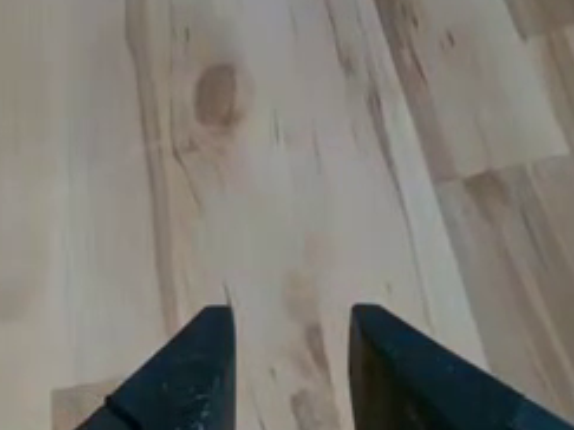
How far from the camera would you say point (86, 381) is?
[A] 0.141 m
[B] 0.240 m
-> [B] 0.240 m
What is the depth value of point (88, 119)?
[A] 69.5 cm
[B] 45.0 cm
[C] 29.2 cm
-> [C] 29.2 cm
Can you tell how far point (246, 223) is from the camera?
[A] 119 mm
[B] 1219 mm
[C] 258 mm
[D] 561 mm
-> [C] 258 mm
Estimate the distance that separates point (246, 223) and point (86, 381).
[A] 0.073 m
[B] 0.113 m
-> [A] 0.073 m
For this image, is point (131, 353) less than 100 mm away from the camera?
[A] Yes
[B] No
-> [B] No
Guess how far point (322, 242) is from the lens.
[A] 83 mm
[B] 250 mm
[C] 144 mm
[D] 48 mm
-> [B] 250 mm
